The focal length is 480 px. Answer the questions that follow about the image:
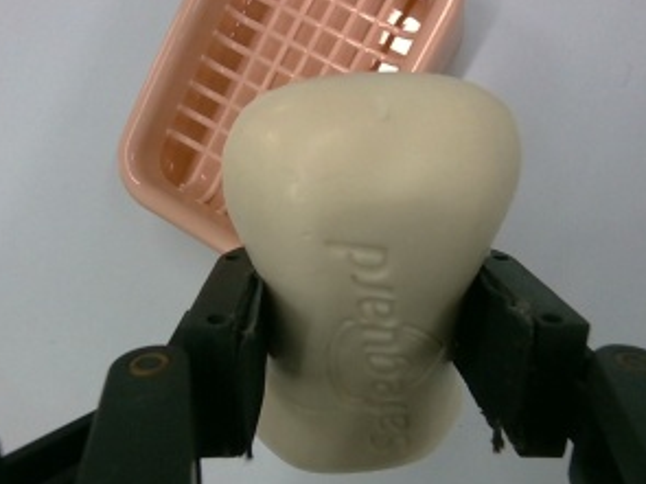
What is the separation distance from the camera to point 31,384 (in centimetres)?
22.2

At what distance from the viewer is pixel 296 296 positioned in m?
0.08

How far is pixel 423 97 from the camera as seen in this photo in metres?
0.08

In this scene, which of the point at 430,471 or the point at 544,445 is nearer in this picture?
the point at 544,445

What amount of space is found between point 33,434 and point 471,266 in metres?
0.23

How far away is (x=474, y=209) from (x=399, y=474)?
14.7 cm

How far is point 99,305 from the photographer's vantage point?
21.2 centimetres

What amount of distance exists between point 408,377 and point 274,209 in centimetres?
4.0

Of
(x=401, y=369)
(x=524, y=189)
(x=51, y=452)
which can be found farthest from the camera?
(x=524, y=189)

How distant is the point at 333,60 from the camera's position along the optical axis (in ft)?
0.58

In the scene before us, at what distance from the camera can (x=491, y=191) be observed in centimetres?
7.7

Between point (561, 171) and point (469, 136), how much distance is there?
113 millimetres

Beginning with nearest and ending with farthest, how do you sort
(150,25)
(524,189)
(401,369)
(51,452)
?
(51,452) → (401,369) → (524,189) → (150,25)

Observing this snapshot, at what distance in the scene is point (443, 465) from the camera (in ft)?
0.60

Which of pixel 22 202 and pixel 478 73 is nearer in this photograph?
pixel 478 73

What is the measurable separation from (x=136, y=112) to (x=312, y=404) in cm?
12.7

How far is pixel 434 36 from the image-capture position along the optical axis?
14.4 cm

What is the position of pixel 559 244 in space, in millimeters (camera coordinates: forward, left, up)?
(171, -85, -1)

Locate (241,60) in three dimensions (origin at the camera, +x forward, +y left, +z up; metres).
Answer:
(0.179, 0.030, 0.068)

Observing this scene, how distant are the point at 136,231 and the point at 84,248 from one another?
28mm

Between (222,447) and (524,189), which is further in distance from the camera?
(524,189)

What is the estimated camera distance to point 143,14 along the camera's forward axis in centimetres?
19.9

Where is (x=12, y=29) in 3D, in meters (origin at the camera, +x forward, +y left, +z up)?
(0.213, 0.140, 0.095)
